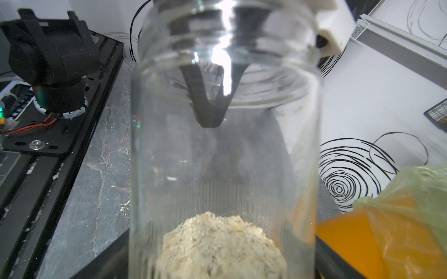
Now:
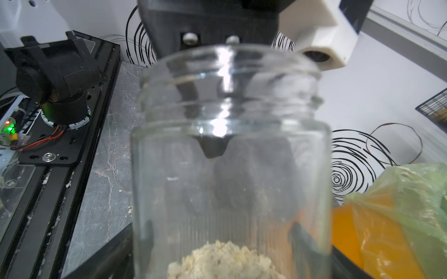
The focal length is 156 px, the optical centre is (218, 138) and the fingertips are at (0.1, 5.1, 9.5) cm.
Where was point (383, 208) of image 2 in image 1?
[406, 209]
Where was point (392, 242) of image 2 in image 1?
[421, 246]
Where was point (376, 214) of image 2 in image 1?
[397, 216]
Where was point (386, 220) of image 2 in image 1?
[411, 222]
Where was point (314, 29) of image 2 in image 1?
out of view
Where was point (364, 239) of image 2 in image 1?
[386, 244]
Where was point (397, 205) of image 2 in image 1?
[422, 206]
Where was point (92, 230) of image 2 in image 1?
[77, 227]
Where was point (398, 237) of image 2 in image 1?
[428, 241]
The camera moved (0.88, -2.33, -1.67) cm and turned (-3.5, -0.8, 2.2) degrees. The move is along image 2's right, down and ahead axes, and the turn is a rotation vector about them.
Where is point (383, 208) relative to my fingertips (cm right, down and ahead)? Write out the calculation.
In image 1: (406, 209)
Lens distortion: small
Corrected for the turn = (406, 209) rotated by (3.5, 0.8, -2.2) degrees = (409, 192)
Disparity in x = 409 - 383 = 26 px
Pixels from centre = 409 - 218 = 191 px
Depth = (focal length · move right - pixels from centre · move ahead) / disparity = (156 · 0.88 - 191 · (-1.67)) / 26 = (137.28 - (-318.97)) / 26 = 456.25 / 26 = 17.5 cm
Right of the camera ≈ 18.6 cm
Down from the camera ≈ 7.3 cm
Offset = (right, down, depth) - fingertips = (18.6, 7.3, 17.5) - (0.1, 5.1, 9.5) = (18.5, 2.2, 8.0) cm
Between the fingers? no
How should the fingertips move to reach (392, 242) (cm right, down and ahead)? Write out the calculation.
In image 1: (421, 246)
Lens distortion: small
Corrected for the turn = (421, 246) rotated by (3.5, 0.8, -2.2) degrees = (423, 227)
Disparity in x = 423 - 392 = 31 px
Pixels from centre = 423 - 218 = 205 px
Depth = (focal length · move right - pixels from centre · move ahead) / disparity = (156 · 0.88 - 205 · (-1.67)) / 31 = (137.28 - (-342.35)) / 31 = 479.63 / 31 = 15.5 cm
Right of the camera ≈ 17.3 cm
Down from the camera ≈ 9.7 cm
Offset = (right, down, depth) - fingertips = (17.3, 9.7, 15.5) - (0.1, 5.1, 9.5) = (17.2, 4.6, 6.0) cm
Between the fingers? no
